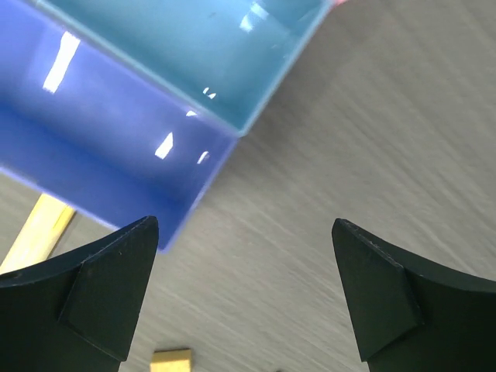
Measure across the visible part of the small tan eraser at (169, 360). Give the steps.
Actual span ≈ 3.3 cm
Opposite edges: (152, 360), (191, 360)
Span in pixels = 191 − 152 = 39 px
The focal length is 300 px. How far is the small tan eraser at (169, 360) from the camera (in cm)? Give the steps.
Distance from the camera = focal length × actual span / span in pixels = 300 × 3.3 / 39 = 25.4 cm
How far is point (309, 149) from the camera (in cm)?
22.3
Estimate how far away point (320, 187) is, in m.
0.232
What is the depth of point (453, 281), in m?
0.070
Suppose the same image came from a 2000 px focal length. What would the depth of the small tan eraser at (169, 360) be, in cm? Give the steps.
Distance from the camera = focal length × actual span / span in pixels = 2000 × 3.3 / 39 = 169.2 cm
